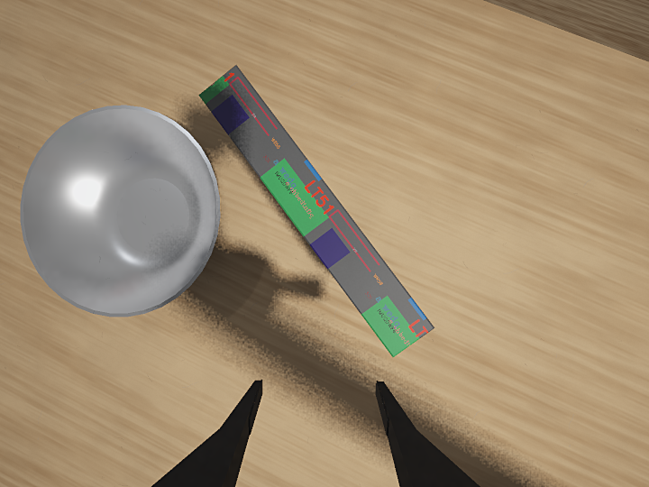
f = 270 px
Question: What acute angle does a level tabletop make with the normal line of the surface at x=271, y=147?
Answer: ~90 degrees

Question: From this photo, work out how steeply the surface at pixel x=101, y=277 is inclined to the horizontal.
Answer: ~47 degrees

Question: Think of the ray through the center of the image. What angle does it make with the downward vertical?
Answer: ~4 degrees

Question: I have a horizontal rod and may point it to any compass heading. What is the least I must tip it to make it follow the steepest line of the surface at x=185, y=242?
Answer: ~7 degrees

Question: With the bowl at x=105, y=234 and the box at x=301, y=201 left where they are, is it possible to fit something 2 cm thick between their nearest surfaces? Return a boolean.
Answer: True

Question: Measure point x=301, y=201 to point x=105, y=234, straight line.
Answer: ~24 cm

